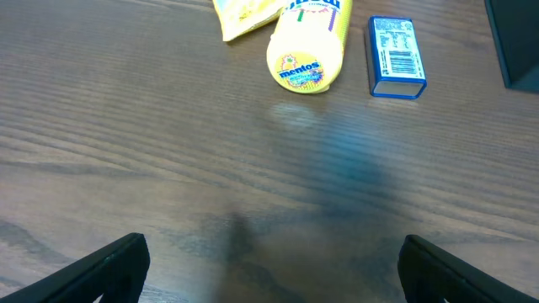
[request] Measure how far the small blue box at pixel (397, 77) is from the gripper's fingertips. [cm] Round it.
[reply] The fingertips are 18 cm from the small blue box.
